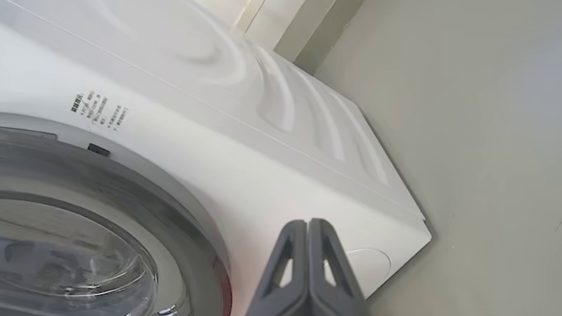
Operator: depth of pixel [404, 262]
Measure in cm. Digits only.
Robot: 56.5
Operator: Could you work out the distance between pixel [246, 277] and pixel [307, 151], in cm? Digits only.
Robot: 18.1
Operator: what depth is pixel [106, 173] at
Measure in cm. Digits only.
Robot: 38.7
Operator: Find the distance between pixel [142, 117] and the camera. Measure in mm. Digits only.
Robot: 394
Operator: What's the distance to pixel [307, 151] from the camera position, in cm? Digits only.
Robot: 51.7
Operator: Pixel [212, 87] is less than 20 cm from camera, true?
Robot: no
